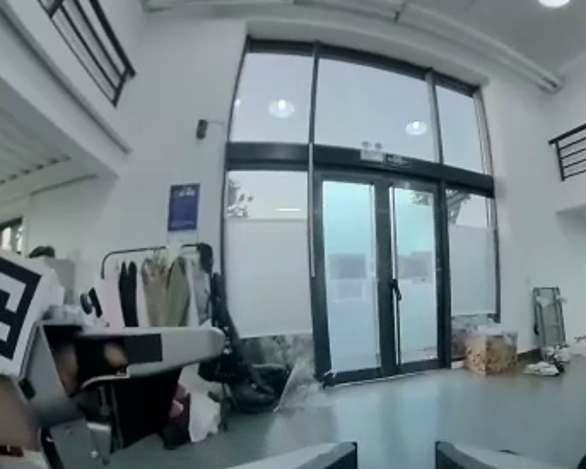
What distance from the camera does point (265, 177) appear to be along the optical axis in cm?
304.5

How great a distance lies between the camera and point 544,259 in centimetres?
260.5

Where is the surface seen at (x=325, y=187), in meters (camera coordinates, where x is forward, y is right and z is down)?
(3.017, 0.345, -0.530)

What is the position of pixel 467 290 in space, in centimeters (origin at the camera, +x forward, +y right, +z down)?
(278.0, 220.9, 62.2)

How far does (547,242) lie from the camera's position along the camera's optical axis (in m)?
2.670

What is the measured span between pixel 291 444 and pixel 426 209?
115.00 inches

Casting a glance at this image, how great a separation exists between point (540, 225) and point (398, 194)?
7.406 feet

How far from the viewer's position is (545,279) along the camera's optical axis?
2.535 m

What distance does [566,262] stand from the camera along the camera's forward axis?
261.0 cm

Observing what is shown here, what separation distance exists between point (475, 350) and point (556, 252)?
7.189ft

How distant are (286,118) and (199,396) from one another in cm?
297.8

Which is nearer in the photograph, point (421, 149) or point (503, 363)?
point (503, 363)

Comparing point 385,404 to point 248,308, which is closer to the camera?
point 385,404

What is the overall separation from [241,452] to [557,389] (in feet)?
9.598

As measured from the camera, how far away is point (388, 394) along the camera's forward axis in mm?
2048

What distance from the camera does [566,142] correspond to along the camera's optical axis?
9.081 feet

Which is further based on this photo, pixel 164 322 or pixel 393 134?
pixel 393 134

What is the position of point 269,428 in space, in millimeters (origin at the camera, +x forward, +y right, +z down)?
(1726, -293, 1462)

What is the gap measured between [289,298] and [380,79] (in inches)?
124.34

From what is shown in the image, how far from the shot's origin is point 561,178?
2.843 meters

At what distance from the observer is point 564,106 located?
111.28 inches
